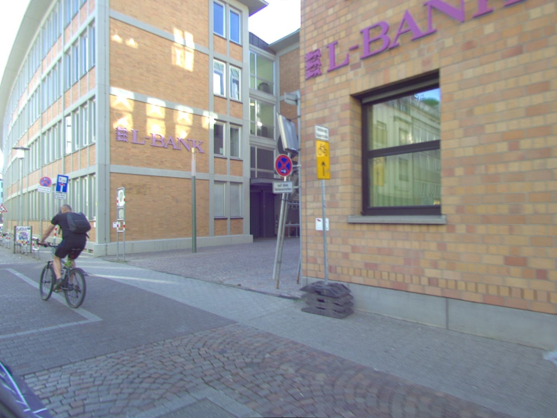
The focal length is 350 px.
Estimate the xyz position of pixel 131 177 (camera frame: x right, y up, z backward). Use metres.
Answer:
(-6.47, 1.35, -15.43)

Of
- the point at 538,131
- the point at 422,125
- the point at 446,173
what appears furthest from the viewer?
the point at 422,125

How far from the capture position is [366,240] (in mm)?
5576

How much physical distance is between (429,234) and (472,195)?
780mm

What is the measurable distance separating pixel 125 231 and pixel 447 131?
36.5ft

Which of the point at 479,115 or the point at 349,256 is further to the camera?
the point at 349,256

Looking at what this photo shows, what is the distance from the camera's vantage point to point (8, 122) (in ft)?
128

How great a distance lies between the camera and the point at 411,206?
5437 mm

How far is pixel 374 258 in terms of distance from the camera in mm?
5437

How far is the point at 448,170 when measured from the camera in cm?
502

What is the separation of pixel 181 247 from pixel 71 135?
25.0 feet

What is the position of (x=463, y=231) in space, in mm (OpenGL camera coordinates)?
(2464, -285, -4554)

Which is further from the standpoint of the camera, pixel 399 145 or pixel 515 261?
pixel 399 145

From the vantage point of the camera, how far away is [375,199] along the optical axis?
6.14 m

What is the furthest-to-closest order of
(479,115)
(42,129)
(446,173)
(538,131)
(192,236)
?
(42,129), (192,236), (446,173), (479,115), (538,131)

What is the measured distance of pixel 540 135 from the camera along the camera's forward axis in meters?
3.93

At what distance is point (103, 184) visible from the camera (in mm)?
14529

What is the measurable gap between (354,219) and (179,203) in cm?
1288

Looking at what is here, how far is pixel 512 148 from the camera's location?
13.7 feet

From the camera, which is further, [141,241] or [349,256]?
[141,241]

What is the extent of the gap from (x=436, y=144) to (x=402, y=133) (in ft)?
2.56

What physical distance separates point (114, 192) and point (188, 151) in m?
4.08

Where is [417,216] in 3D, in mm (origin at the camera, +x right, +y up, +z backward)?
(2121, -107, -5264)
